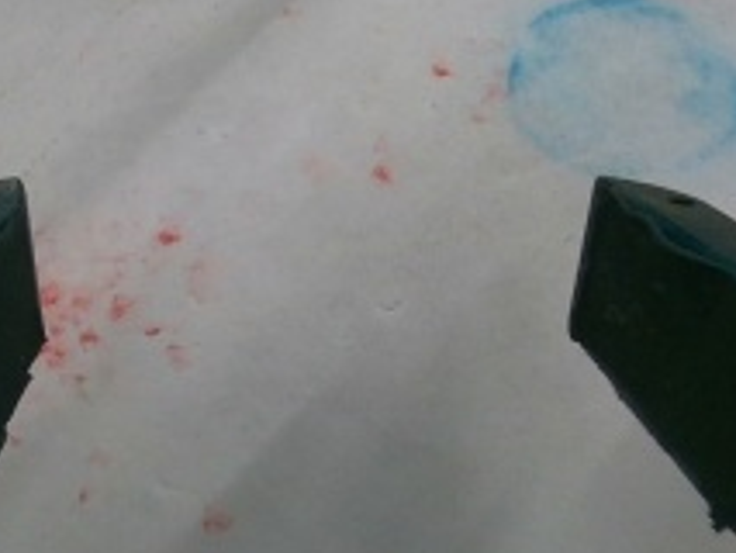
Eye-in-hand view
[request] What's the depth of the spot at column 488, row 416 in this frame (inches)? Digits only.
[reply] 5.2
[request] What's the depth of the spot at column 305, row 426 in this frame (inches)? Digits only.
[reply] 5.2
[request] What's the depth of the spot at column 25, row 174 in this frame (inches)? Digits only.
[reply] 6.4
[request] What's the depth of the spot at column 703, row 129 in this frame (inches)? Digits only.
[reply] 6.1
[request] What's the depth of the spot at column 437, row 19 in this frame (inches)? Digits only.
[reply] 6.9
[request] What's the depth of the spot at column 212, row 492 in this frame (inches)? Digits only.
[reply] 5.0
